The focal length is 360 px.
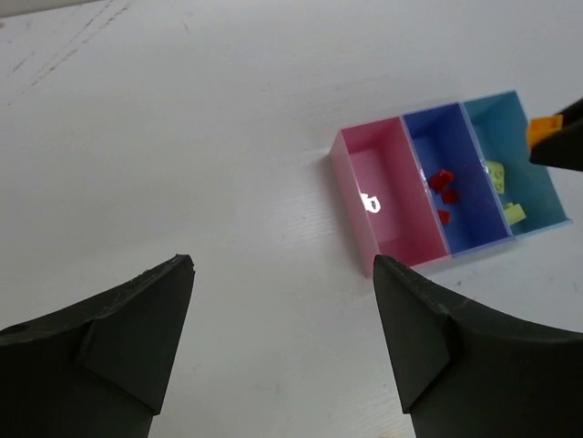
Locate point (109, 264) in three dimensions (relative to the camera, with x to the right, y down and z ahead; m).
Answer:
(-0.213, 0.046, 0.409)

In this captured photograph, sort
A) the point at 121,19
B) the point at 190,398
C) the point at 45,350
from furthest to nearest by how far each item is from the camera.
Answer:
1. the point at 121,19
2. the point at 190,398
3. the point at 45,350

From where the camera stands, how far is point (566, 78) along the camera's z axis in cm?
50.8

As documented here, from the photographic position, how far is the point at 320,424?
394 millimetres

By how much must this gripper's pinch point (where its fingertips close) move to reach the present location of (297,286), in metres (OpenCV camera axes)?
(0.010, 0.057, 0.272)

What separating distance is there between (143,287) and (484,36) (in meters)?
0.591

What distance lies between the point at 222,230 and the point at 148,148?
13.8 cm

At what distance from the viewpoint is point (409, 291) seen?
103 millimetres

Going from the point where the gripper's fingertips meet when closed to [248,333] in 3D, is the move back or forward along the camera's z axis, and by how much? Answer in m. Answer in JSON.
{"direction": "forward", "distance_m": 0.257}

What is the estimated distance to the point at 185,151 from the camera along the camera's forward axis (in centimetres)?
44.1

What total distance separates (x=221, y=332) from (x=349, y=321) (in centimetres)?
14.8

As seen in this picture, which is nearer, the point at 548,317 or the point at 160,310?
the point at 160,310

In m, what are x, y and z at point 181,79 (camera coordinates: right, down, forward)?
(-0.146, -0.187, 0.459)

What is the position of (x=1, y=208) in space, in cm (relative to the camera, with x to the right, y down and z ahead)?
(-34.1, -1.8, 41.0)

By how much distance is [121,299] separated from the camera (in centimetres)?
9.6

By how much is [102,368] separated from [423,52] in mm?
545

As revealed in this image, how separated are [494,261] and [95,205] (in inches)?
19.48

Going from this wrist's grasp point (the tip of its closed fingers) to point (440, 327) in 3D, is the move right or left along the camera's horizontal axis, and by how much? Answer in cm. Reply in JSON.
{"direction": "right", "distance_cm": 3.9}

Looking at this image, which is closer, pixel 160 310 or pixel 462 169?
pixel 160 310

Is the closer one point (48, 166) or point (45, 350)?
point (45, 350)

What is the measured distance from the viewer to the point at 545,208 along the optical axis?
1.353ft

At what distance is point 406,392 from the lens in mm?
107

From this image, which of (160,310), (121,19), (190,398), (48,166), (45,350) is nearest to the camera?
(45,350)

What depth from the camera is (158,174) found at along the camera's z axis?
43.3cm

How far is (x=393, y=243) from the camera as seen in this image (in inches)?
17.24

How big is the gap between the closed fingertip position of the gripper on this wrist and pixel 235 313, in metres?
0.281

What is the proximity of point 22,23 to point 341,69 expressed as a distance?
0.417 meters
